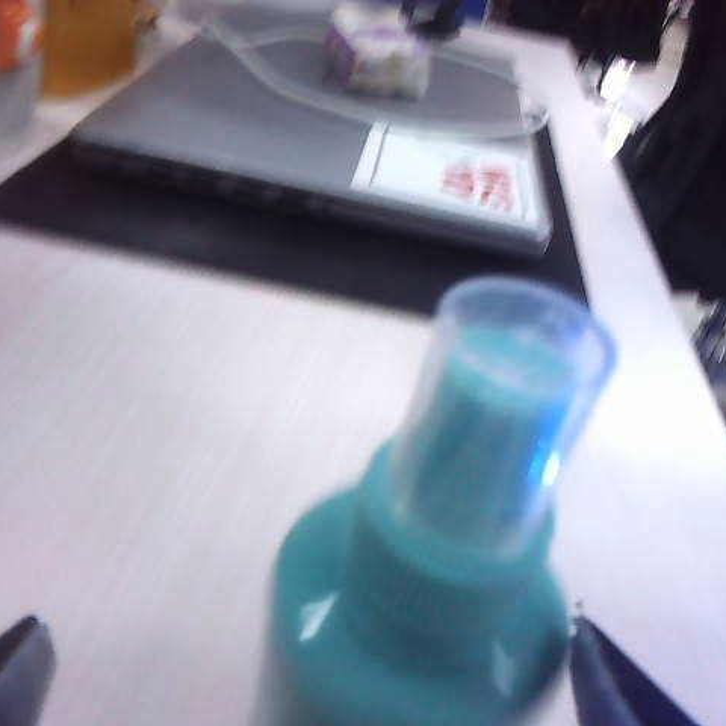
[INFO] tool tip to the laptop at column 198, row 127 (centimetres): 29
